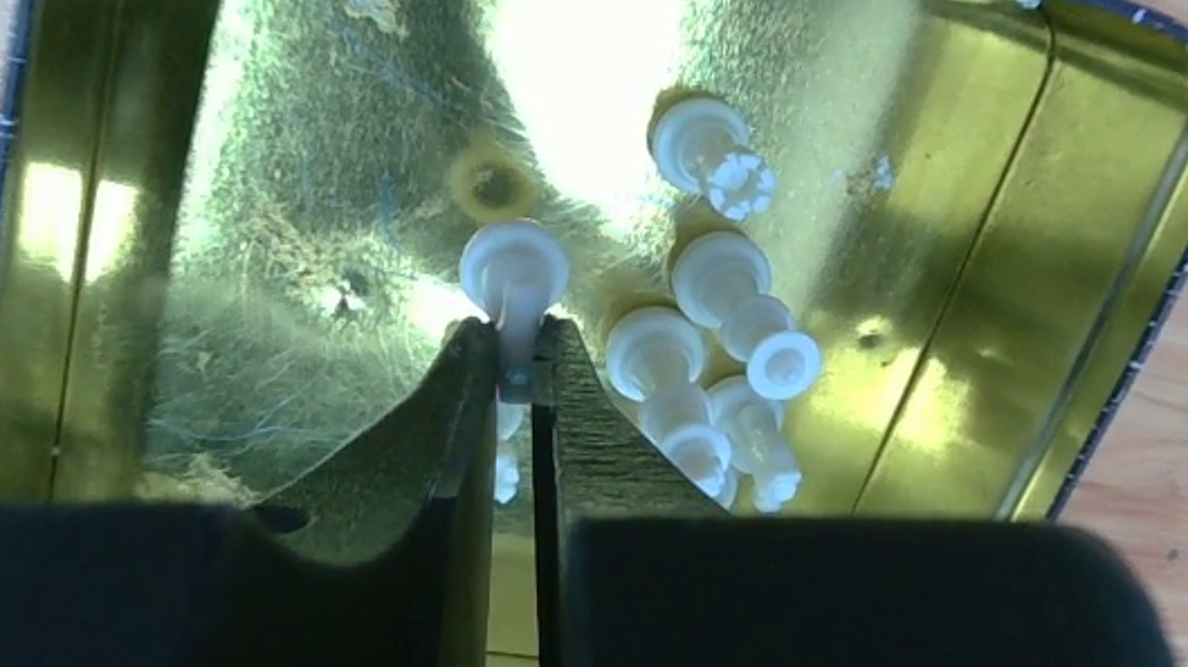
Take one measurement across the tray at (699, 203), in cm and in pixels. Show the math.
Real size ≈ 16.8 cm
Edge pixels: (8, 91), (1180, 282)
Size in pixels = √((1180 - 8)² + (282 - 91)²) = 1187 px
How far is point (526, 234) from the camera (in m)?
0.167
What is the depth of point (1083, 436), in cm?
15.8
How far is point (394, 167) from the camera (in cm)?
17.6
